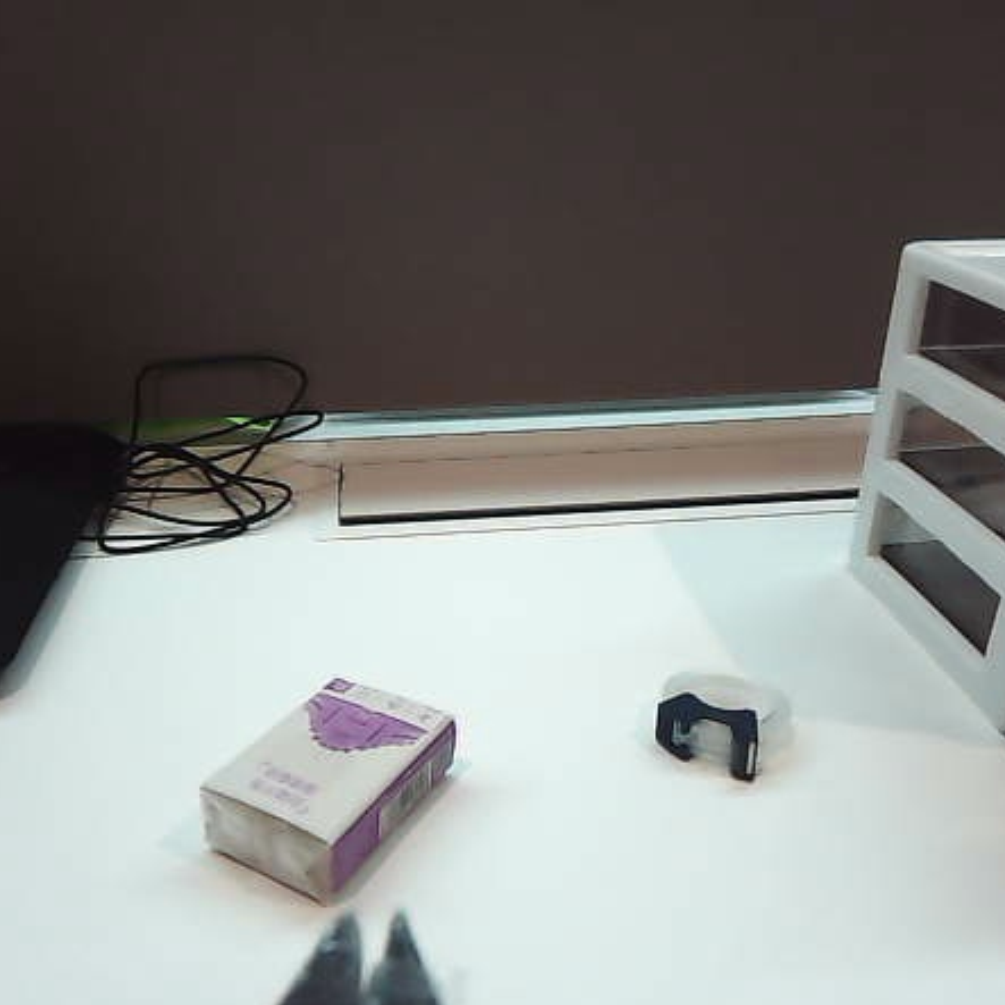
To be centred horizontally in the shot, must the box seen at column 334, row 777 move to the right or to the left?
right
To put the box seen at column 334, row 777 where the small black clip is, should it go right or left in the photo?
right
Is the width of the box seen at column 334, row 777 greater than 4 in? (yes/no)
No.
